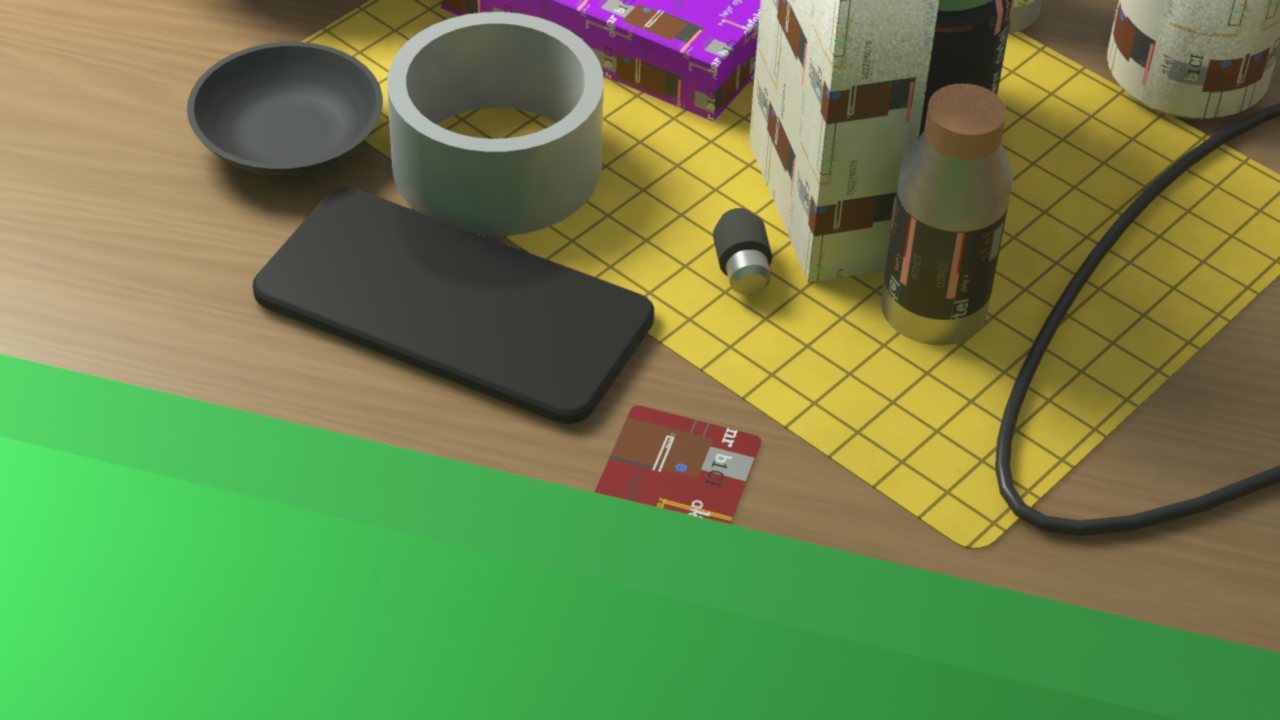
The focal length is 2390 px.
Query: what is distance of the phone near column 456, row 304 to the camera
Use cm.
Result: 97.7
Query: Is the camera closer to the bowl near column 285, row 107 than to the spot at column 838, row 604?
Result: No
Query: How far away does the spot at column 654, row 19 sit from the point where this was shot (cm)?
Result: 106.9
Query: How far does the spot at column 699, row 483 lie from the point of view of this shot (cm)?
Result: 92.6
